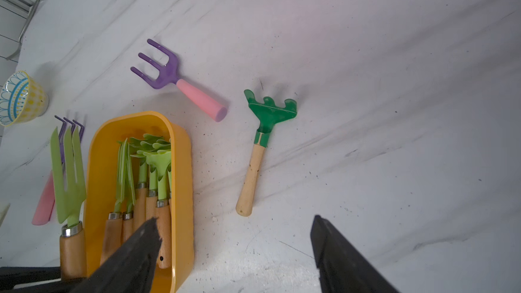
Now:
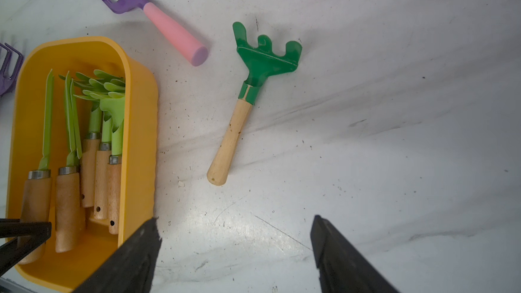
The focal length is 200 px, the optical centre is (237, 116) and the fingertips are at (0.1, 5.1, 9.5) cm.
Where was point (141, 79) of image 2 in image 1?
[180, 137]
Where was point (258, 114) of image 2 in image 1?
[270, 154]
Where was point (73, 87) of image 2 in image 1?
[129, 149]
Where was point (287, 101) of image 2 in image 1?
[292, 141]
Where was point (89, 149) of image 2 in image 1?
[139, 197]
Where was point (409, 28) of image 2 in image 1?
[377, 75]
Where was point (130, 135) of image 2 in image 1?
[176, 181]
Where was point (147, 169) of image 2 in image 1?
[188, 208]
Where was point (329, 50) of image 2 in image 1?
[319, 99]
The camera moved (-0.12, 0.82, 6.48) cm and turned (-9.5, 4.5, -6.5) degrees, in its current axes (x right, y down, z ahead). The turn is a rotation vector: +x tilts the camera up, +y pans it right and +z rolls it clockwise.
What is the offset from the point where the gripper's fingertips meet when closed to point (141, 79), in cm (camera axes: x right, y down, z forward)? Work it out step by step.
Match in image 1: (180, 137)
Lens distortion: small
With the camera's turn undone = (180, 137) rotated by (9.5, -4.5, 6.5) degrees = (162, 96)
Parallax in x = 162 - 141 = 21 px
Pixels from centre = 162 - 237 = -75 px
Depth = (focal length × move right - pixels from centre × move ahead) / parallax = (200 × (-0.12) - (-75) × 6.48) / 21 = (-24 - (-486)) / 21 = 462 / 21 = 22.0 cm
Right of the camera ≈ -10.6 cm
Down from the camera ≈ -3.8 cm
Offset = (right, down, depth) - fingertips = (-10.6, -3.8, 22.0) - (0.1, 5.1, 9.5) = (-10.7, -8.9, 12.5) cm
Between the fingers? no
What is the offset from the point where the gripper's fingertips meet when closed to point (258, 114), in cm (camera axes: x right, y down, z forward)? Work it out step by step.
Match in image 1: (270, 154)
Lens distortion: small
With the camera's turn undone = (270, 154) rotated by (9.5, -4.5, 6.5) degrees = (251, 123)
Parallax in y = 123 - 114 = 9 px, too small to triangulate
Depth by eye ≈ 22.4 cm
Right of the camera = (x - centre x) × depth / focal length = (258 - 237) × 22.4 / 200 = 2.4 cm
Down from the camera = (y - centre y) × depth / focal length = (114 - 116) × 22.4 / 200 = -0.2 cm
Offset = (right, down, depth) - fingertips = (2.4, -0.2, 22.4) - (0.1, 5.1, 9.5) = (2.3, -5.3, 12.9) cm
Between the fingers? no
